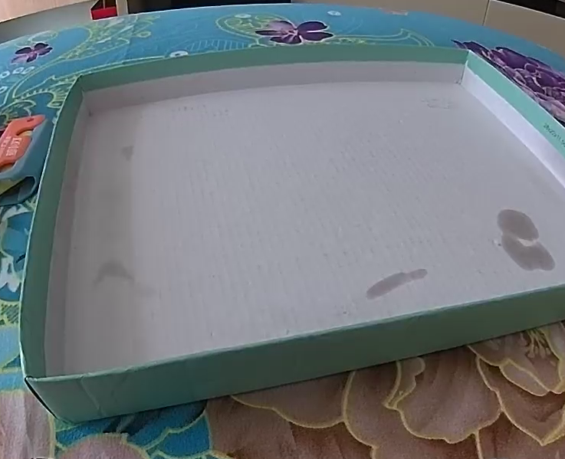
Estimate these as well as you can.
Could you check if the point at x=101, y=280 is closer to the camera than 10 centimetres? No
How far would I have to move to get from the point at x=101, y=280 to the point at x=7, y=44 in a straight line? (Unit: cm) 39.6 centimetres
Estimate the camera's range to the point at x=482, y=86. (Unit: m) 0.328 metres.
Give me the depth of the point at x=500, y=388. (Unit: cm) About 15.6 centimetres from the camera.
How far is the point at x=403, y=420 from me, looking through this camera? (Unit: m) 0.147 metres.
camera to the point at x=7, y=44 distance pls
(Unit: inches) Estimated at 16.7 inches.
